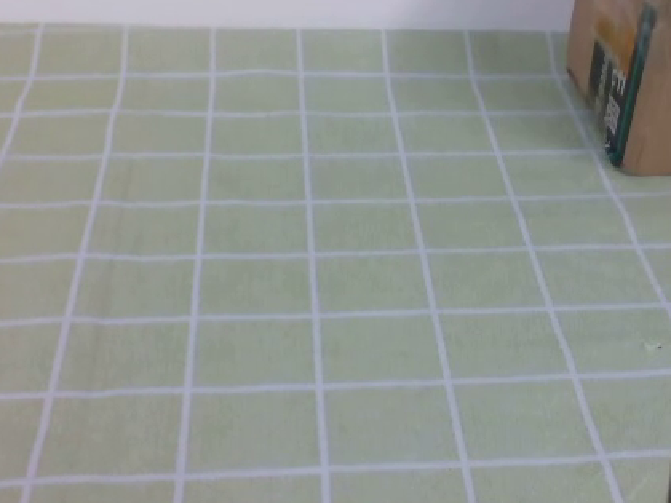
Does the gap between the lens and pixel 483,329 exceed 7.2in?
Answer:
yes
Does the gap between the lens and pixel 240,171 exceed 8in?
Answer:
yes
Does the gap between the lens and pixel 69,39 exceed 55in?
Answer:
no
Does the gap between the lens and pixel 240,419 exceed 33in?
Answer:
no
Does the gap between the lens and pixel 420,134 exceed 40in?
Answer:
no
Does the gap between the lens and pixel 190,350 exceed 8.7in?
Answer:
yes
